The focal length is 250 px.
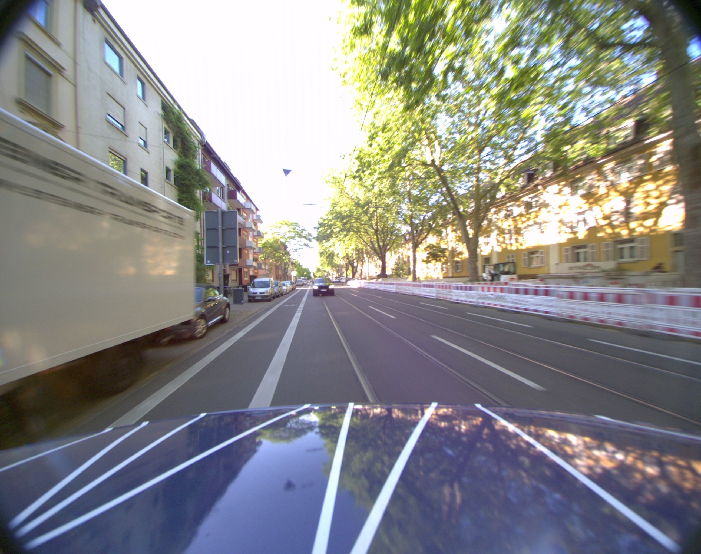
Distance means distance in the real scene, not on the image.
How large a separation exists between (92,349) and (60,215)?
1.61 metres

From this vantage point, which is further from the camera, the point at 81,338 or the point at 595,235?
the point at 595,235

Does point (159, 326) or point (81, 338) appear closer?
point (81, 338)

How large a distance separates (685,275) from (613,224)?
1553cm

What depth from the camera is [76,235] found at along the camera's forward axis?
2.83m

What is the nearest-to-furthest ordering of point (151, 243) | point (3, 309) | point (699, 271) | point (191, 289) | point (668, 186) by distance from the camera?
point (3, 309), point (151, 243), point (191, 289), point (699, 271), point (668, 186)

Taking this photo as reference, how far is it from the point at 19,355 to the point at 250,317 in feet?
30.1

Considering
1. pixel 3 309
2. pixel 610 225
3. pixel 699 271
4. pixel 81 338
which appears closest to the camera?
pixel 3 309

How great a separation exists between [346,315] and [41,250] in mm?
9252

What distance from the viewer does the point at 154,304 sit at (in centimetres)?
423

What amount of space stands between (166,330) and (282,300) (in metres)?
15.1

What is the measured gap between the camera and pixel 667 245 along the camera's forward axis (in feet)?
52.4

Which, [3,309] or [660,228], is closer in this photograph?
[3,309]

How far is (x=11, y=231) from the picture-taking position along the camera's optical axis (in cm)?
222

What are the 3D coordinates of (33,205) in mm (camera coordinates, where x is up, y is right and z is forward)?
(719, -3111, 2402)

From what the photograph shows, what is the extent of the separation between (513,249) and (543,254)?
3.95m

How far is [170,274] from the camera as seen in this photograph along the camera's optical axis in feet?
15.4

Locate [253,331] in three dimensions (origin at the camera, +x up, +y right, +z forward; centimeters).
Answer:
(-174, -328, 822)

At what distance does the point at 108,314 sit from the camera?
3.27 metres

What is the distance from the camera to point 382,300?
17.8 metres

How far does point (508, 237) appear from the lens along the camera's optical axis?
29082 mm

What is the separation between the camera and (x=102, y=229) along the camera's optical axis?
3154 millimetres

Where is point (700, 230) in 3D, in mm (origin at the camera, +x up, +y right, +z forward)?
(1421, 10074, 7118)
